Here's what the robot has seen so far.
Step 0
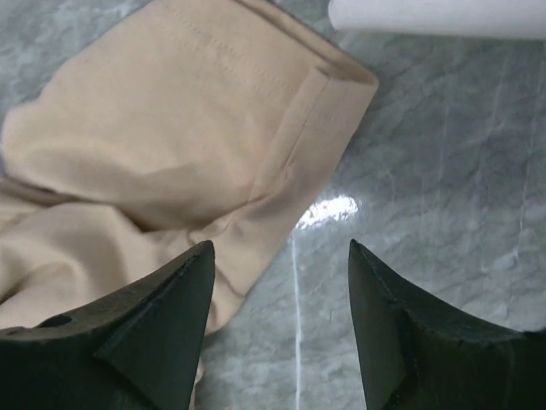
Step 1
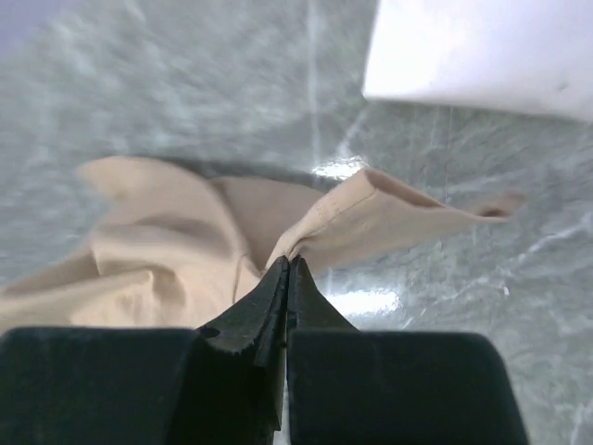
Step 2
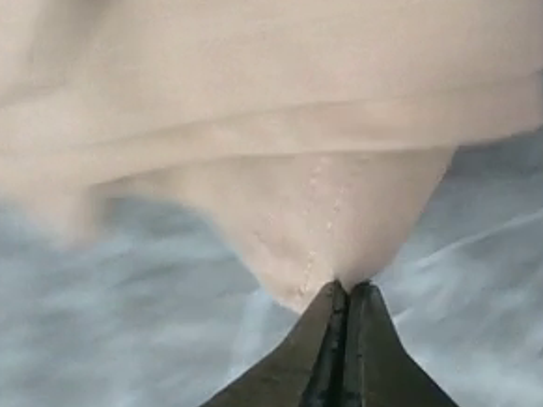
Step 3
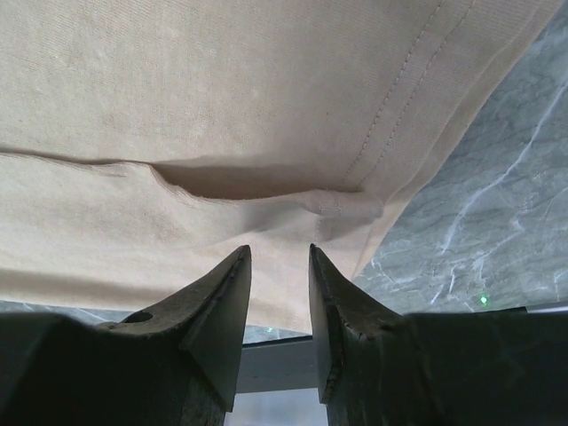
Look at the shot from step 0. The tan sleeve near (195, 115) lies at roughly 17.9 centimetres from the camera.
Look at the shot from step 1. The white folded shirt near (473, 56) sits 26.5 centimetres from the camera.
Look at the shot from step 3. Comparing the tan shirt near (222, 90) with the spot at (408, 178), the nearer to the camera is the tan shirt near (222, 90).
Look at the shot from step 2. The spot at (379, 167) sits 16.2 centimetres from the camera.
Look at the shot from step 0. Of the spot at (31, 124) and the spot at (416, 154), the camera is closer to the spot at (416, 154).
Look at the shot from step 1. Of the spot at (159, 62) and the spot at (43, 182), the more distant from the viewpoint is the spot at (43, 182).
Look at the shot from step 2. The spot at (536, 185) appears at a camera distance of 16.1 centimetres.
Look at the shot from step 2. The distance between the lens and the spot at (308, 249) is 17.7 centimetres.
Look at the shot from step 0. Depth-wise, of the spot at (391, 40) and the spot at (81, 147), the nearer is the spot at (391, 40).
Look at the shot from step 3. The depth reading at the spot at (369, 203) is 13.5 centimetres.
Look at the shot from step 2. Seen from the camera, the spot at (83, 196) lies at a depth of 20.5 centimetres.
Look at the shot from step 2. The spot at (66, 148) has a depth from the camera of 19.0 centimetres.
